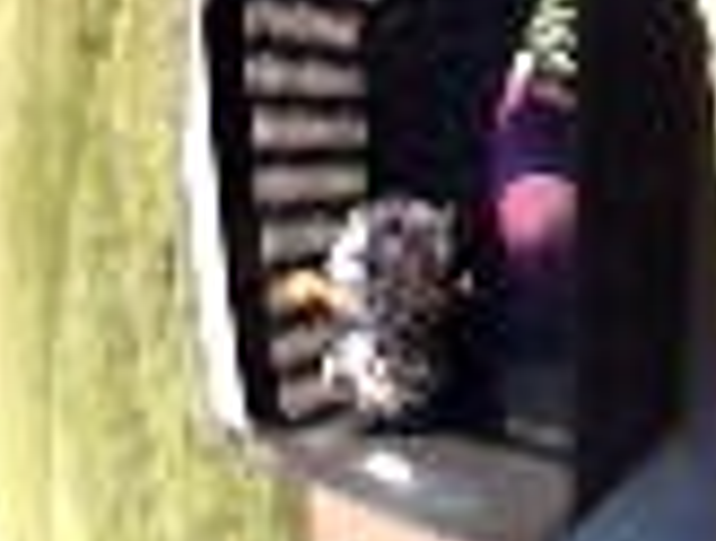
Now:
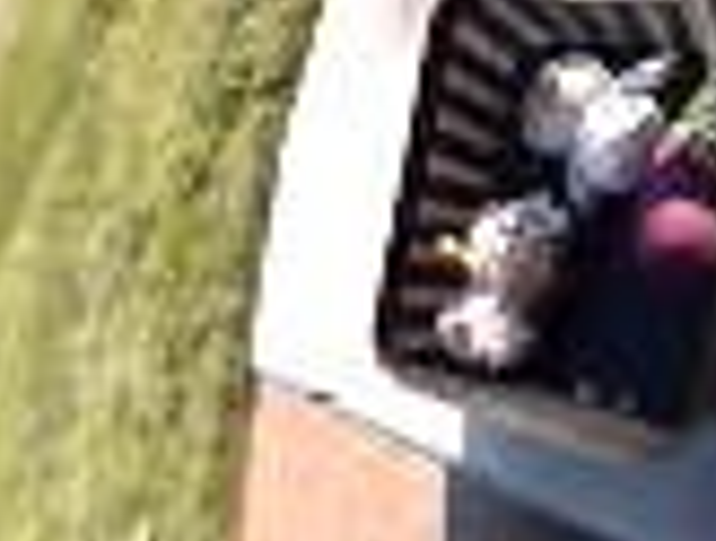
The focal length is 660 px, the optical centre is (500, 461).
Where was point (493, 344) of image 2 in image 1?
[383, 394]
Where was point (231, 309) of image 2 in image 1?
hidden
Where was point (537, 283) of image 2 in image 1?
[414, 308]
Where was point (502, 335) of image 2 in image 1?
[391, 381]
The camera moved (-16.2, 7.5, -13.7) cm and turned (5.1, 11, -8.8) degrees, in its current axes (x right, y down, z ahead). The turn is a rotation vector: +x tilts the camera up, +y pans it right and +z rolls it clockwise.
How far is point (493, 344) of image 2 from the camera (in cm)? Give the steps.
Same point in image 1: (383, 394)
Lens distortion: small
Corrected for the turn = (383, 394) rotated by (-5.1, -11, 8.8) degrees = (256, 423)
Disparity in x = 256 - 493 = -237 px
Pixels from centre = 256 - 500 = -244 px
Depth = (focal length * move right - pixels from centre * move ahead) / disparity = (660 * (-16.2) - (-244) * (-13.7)) / (-237) = (-10692 - 3342.8) / (-237) = -14034.8 / (-237) = 59.2 cm
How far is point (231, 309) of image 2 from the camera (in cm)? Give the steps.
Same point in image 1: hidden, so can't triangulate
Estimated depth ≈ 163.0 cm
